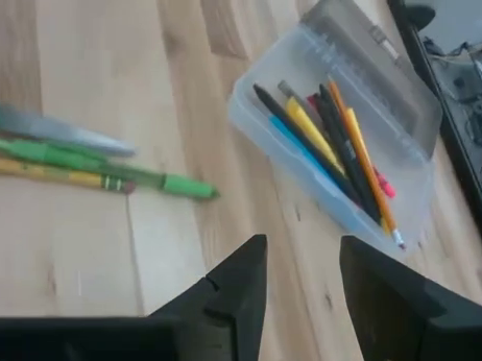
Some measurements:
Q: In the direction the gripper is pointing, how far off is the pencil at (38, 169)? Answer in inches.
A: 3.5 in in the pointing direction.
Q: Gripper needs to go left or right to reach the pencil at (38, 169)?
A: Going by the photo, left.
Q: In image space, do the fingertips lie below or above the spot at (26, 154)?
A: The fingertips appear below the spot at (26, 154) in the image.
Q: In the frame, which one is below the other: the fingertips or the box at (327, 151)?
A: In the frame, the fingertips are below the box at (327, 151).
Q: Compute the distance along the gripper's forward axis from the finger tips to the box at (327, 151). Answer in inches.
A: About 8.6 in along the axis.
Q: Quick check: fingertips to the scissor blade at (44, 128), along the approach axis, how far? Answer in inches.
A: Roughly 4.4 in ahead of the tips.
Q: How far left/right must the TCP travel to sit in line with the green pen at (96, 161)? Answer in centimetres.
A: My estimate is 12.2 cm to the left.
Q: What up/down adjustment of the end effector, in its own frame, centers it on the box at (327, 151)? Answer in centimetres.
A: It's 2.3 cm down.
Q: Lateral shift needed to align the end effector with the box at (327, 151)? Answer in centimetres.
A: About 4.1 cm to the right.
